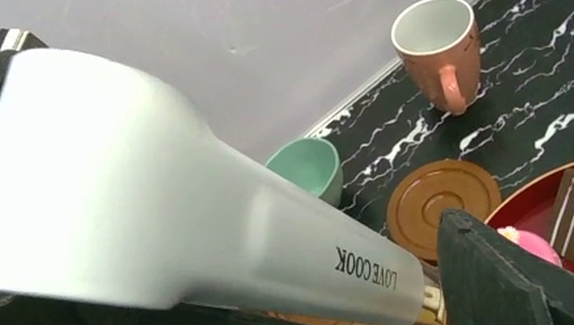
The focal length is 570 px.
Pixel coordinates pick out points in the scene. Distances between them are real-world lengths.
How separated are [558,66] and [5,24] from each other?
534 millimetres

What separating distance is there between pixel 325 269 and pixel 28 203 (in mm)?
53

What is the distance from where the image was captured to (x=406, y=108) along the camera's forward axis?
0.636 meters

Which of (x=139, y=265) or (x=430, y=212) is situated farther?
(x=430, y=212)

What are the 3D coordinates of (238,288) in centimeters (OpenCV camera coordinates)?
(-0.6, 1.7, 7.7)

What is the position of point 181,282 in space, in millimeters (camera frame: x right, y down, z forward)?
(-12, 14, 66)

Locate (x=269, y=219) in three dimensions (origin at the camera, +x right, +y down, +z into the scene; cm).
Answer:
(-0.2, 0.8, 8.1)

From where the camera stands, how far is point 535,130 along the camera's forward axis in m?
0.546

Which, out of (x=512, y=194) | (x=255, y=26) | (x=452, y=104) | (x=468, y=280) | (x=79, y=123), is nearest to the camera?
(x=79, y=123)

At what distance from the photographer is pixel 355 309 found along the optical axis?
11.2 cm

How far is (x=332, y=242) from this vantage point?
99mm

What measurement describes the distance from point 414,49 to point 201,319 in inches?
18.30

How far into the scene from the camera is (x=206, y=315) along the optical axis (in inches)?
6.48

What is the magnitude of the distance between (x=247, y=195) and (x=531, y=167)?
1.661 feet

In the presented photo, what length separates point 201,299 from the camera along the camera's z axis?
73mm

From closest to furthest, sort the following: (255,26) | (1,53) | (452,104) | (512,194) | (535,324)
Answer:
(535,324), (1,53), (512,194), (452,104), (255,26)

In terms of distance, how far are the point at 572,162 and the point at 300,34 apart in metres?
0.324

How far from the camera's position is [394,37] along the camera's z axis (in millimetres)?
559

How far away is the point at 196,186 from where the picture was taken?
0.218 feet

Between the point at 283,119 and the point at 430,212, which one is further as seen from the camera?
the point at 283,119

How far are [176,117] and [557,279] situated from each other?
6.7 cm

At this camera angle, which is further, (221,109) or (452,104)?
(221,109)

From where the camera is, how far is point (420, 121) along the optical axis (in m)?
0.615
